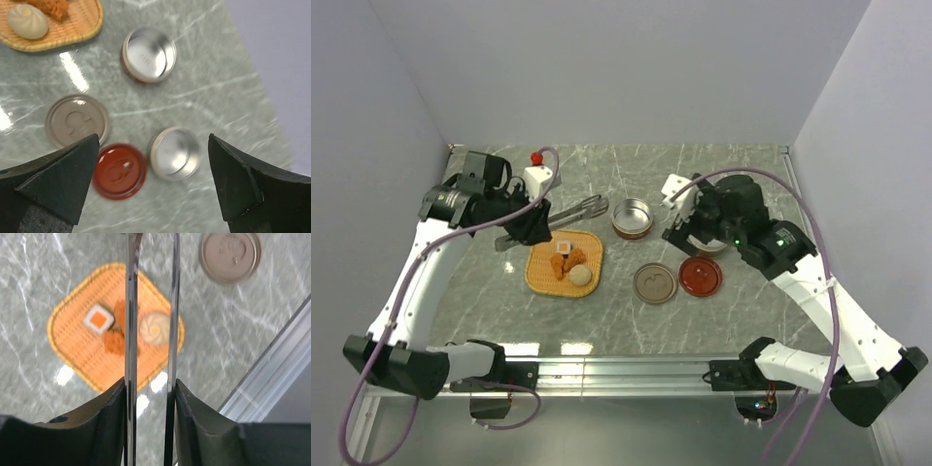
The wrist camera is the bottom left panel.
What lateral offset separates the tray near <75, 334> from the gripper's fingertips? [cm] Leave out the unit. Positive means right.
-14.1

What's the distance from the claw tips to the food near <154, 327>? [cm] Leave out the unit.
20.1

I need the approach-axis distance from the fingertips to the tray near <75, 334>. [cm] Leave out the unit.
17.4

